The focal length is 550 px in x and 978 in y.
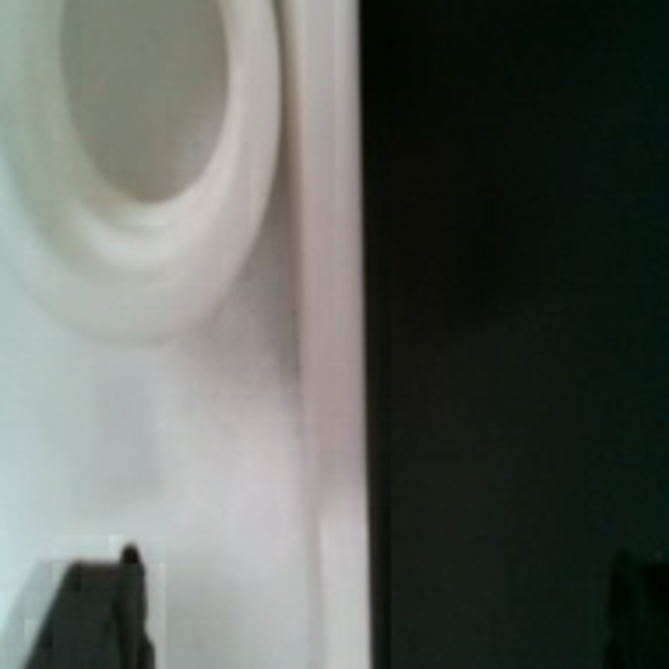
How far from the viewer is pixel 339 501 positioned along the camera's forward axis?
2.77 inches

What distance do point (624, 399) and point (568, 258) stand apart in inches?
0.95

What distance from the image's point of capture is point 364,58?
0.296ft

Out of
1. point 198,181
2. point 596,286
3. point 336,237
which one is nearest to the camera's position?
point 336,237

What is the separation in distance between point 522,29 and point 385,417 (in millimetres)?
46

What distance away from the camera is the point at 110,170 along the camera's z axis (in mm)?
84

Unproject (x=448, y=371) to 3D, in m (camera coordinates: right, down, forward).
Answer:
(0.022, 0.004, 0.106)

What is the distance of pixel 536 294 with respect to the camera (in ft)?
0.35

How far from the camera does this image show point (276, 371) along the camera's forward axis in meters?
0.10

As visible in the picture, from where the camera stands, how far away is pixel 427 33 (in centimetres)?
9.1

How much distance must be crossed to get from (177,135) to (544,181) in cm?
6.5

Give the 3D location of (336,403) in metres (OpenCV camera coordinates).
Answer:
(0.000, 0.005, 0.068)

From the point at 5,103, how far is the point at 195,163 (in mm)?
32

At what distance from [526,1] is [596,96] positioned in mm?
18

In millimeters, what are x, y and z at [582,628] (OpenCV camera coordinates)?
(56, 37, 127)

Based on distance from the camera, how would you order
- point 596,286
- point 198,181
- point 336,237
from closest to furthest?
point 336,237, point 198,181, point 596,286

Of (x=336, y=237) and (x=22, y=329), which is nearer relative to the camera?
(x=336, y=237)

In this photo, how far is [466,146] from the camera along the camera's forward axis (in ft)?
0.32

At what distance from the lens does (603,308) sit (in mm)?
110

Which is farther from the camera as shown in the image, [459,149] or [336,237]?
[459,149]

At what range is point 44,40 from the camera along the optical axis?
68 mm

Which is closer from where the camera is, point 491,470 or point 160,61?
point 160,61

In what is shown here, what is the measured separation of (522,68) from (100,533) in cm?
8.5
